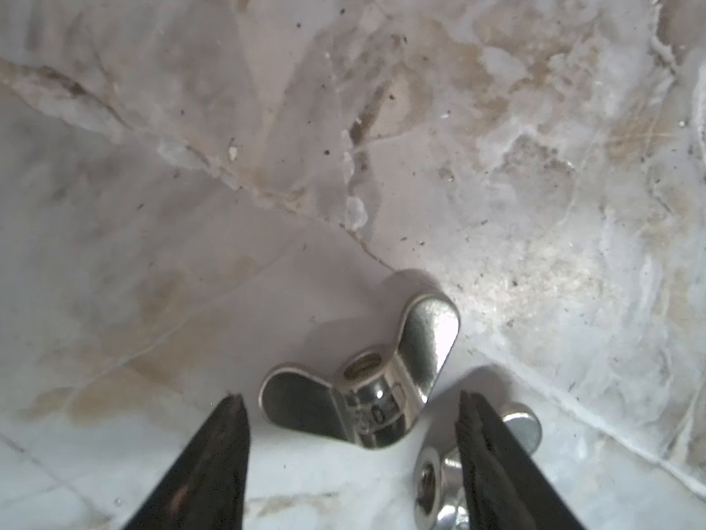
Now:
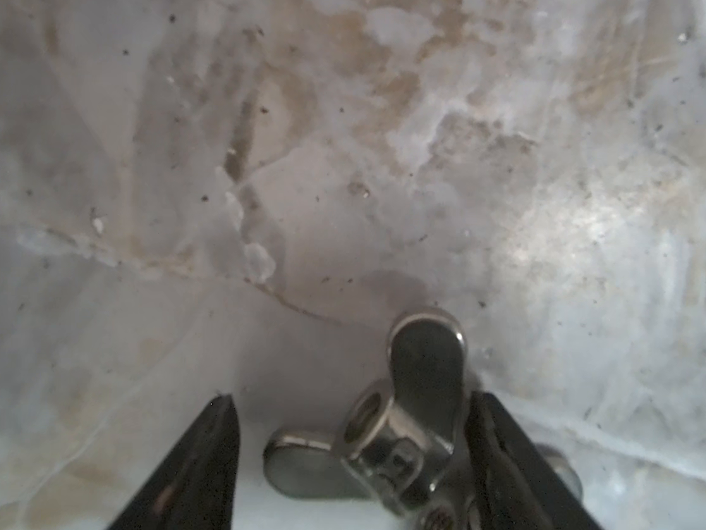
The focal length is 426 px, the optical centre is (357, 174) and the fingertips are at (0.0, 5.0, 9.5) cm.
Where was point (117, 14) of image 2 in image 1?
out of view
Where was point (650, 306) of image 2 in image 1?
[629, 310]
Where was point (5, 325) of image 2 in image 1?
[119, 219]
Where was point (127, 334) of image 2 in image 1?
[227, 250]
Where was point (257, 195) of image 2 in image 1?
[368, 160]
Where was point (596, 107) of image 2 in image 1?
[621, 156]
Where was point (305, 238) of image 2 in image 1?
[397, 202]
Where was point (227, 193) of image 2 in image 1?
[345, 152]
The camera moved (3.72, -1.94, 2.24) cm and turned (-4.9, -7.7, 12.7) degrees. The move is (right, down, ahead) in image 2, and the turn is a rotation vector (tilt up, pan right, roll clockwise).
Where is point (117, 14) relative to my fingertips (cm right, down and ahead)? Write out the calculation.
Same point in image 1: out of view, so can't triangulate
Estimated depth ≈ 8.4 cm
Right of the camera ≈ -4.7 cm
Down from the camera ≈ -2.9 cm
From the fingertips = (right, down, depth) − fingertips = (-4.7, -2.9, 8.4) − (0.0, 5.0, 9.5) = (-4.7, -7.9, -1.1) cm
Between the fingers? no
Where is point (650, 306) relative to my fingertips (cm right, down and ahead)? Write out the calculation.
Same point in image 1: (629, 310)
Lens distortion: small
With the camera's turn undone = (629, 310) rotated by (4.9, 7.7, -12.7) degrees = (734, 209)
Parallax in y = 209 − 306 = -97 px
Pixels from centre = 209 − 174 = 35 px
Depth = (focal length × move down − pixels from centre × move ahead) / parallax = (426 × (-1.94) − 35 × 2.24) / (-97) = (-826.44 − 78.4) / (-97) = -904.84 / (-97) = 9.3 cm
Right of the camera ≈ 6.4 cm
Down from the camera ≈ 2.7 cm
From the fingertips = (right, down, depth) − fingertips = (6.4, 2.7, 9.3) − (0.0, 5.0, 9.5) = (6.4, -2.3, -0.2) cm
Between the fingers? no
